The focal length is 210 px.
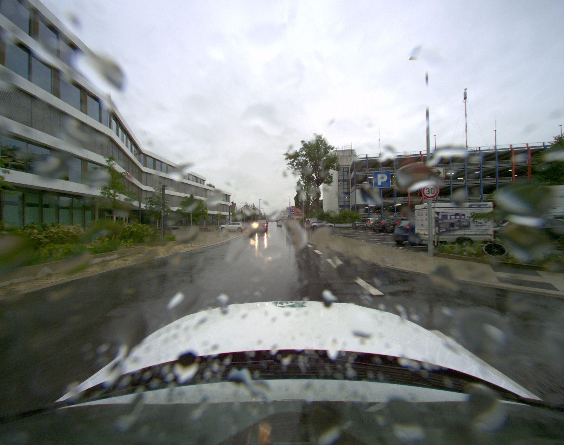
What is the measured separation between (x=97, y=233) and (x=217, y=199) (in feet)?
218

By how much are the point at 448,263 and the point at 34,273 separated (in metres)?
12.8

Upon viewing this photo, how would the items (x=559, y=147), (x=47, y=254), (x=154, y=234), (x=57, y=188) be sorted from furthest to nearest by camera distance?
(x=559, y=147)
(x=57, y=188)
(x=154, y=234)
(x=47, y=254)

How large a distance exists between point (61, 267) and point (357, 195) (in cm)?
4368

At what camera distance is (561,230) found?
9.61 m

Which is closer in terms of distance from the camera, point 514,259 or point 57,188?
point 514,259

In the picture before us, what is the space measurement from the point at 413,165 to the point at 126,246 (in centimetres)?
1370

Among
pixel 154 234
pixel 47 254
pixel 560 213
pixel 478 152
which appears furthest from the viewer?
pixel 154 234

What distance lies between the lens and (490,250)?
768 centimetres

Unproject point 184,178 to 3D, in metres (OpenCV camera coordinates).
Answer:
(-29.53, -12.17, 61.27)

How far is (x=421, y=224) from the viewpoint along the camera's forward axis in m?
10.2

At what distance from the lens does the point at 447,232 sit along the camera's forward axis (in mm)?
9123

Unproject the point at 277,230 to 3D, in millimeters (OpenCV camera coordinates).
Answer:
(-2716, 2893, 65859)

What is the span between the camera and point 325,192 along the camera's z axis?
196 ft

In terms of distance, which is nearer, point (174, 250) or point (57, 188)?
point (174, 250)

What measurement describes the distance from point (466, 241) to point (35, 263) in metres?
15.0

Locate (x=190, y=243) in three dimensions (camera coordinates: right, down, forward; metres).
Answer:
(-6.36, 1.50, 14.10)

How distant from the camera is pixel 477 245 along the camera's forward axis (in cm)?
772

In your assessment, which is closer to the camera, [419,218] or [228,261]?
[228,261]

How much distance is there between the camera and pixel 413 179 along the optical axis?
33.7 ft

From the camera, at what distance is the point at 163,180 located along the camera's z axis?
54.4 metres

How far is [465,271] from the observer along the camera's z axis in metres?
6.13

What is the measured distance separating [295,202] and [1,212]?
45522 millimetres
